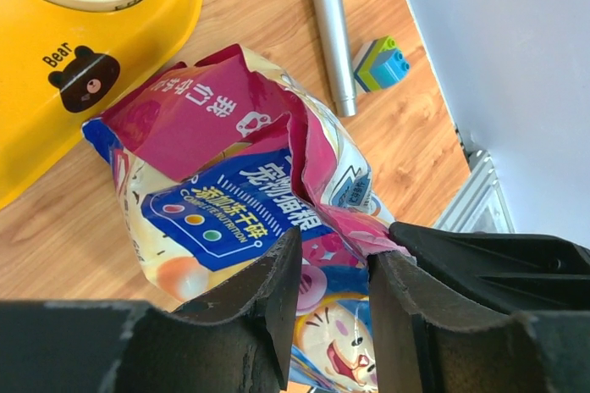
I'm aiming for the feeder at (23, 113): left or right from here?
left
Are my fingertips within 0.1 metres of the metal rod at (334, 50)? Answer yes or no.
no
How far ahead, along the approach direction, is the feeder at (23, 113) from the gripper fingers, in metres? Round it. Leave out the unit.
0.11
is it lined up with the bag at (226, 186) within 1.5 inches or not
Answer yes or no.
no
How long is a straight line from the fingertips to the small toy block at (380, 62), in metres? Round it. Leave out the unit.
0.34
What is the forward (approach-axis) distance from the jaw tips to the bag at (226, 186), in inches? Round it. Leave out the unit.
2
